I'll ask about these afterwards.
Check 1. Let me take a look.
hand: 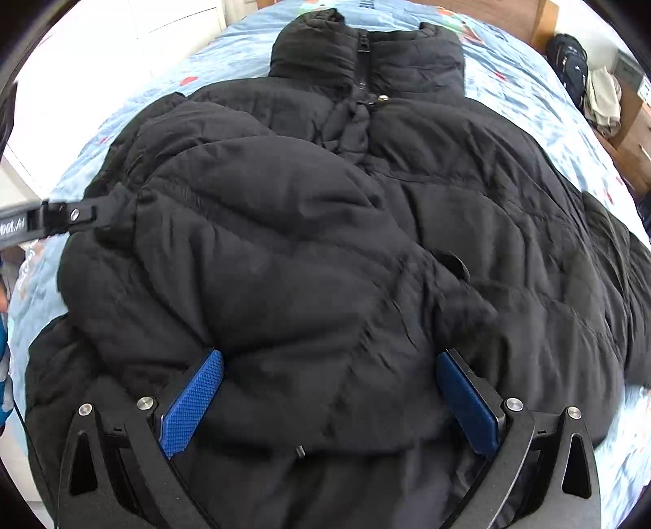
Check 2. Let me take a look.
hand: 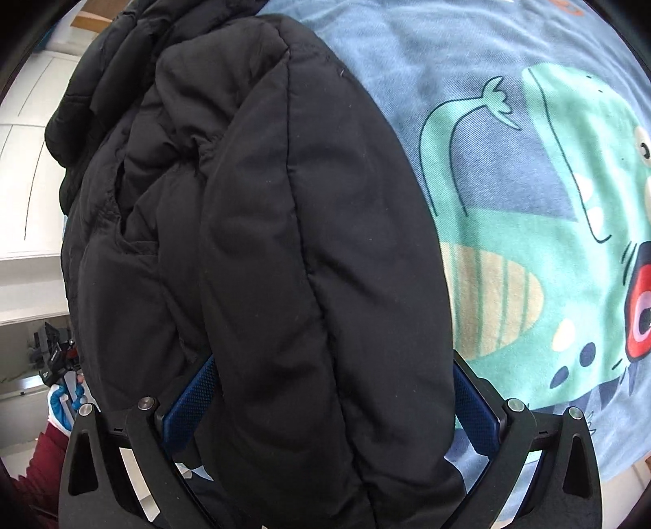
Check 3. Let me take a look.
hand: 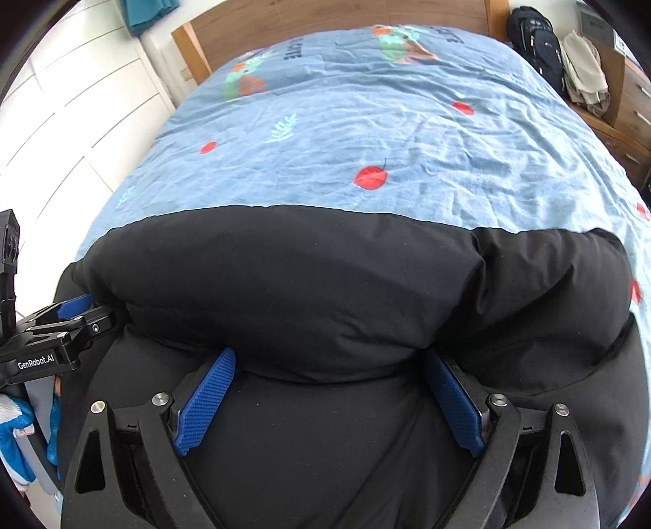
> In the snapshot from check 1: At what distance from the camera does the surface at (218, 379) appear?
approximately 9.1 centimetres
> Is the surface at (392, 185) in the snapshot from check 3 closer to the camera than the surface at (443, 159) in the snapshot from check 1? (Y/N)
N
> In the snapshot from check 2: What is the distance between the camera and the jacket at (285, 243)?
approximately 6.5 centimetres
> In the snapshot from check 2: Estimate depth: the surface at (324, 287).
approximately 6.8 centimetres
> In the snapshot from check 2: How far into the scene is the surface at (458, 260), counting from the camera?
approximately 9.2 centimetres
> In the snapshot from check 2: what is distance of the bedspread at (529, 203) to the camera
approximately 7.3 centimetres
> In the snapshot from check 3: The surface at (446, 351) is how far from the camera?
approximately 10.2 centimetres
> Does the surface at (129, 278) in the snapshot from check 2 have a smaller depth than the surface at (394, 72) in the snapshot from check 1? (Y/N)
Y
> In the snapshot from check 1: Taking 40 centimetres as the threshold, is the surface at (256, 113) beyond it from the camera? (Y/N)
N
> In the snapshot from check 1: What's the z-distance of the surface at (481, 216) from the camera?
approximately 13.3 centimetres
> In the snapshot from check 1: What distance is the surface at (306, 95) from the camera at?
approximately 18.9 centimetres
